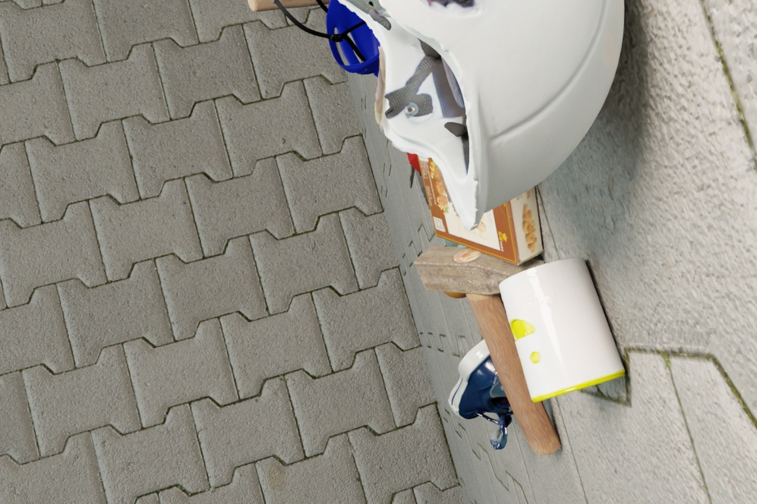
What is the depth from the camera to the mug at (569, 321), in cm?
60.3
